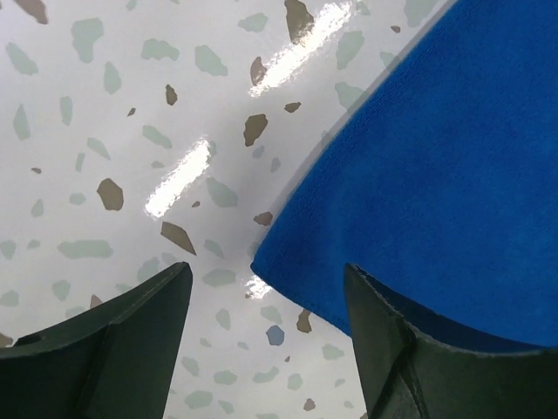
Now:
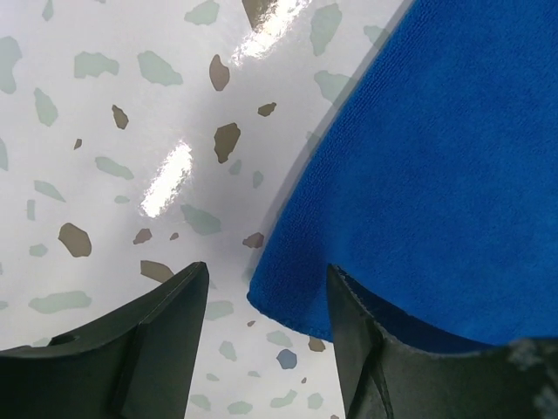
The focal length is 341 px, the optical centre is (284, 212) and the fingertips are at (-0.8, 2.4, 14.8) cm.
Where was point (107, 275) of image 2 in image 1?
[131, 230]
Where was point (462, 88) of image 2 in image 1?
[455, 113]
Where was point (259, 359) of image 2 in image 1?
[250, 331]
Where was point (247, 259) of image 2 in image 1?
[254, 234]
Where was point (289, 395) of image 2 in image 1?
[272, 372]
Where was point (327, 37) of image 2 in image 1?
[350, 56]
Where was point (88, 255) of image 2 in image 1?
[119, 209]
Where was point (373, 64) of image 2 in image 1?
[384, 82]
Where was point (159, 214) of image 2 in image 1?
[186, 182]
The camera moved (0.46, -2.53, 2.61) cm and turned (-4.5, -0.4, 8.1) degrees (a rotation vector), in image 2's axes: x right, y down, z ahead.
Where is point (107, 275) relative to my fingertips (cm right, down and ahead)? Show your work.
In image 1: (131, 230)
Lens distortion: small
Without the rotation = (131, 230) rotated by (4.5, 0.4, -8.1) degrees = (137, 224)
Parallax in y = 224 - 275 = -51 px
Pixels from centre = 224 - 212 = 12 px
Depth = (focal length * move down - pixels from centre * move ahead) / parallax = (341 * (-2.53) - 12 * 2.61) / (-51) = (-862.73 - 31.32) / (-51) = -894.05 / (-51) = 17.5 cm
Right of the camera = (x - centre x) * depth / focal length = (107 - 284) * 17.5 / 341 = -9.1 cm
Down from the camera = (y - centre y) * depth / focal length = (275 - 212) * 17.5 / 341 = 3.2 cm
Offset = (right, down, depth) - fingertips = (-9.1, 3.2, 17.5) - (-0.8, 2.4, 14.8) = (-8.3, 0.8, 2.7) cm
If I closed now, would that point be between the fingertips? no
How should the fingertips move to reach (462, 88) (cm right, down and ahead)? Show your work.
In image 1: (455, 113)
Lens distortion: small
Without the rotation = (455, 113) rotated by (4.5, 0.4, -8.1) degrees = (445, 59)
Parallax in y = 59 - 88 = -29 px
Pixels from centre = 59 - 212 = -153 px
Depth = (focal length * move down - pixels from centre * move ahead) / parallax = (341 * (-2.53) - (-153) * 2.61) / (-29) = (-862.73 - (-399.33)) / (-29) = -463.4 / (-29) = 16.0 cm
Right of the camera ~ 8.5 cm
Down from the camera ~ -5.9 cm
Offset = (right, down, depth) - fingertips = (8.5, -5.9, 16.0) - (-0.8, 2.4, 14.8) = (9.3, -8.3, 1.2) cm
If I closed now, would that point be between the fingertips? no
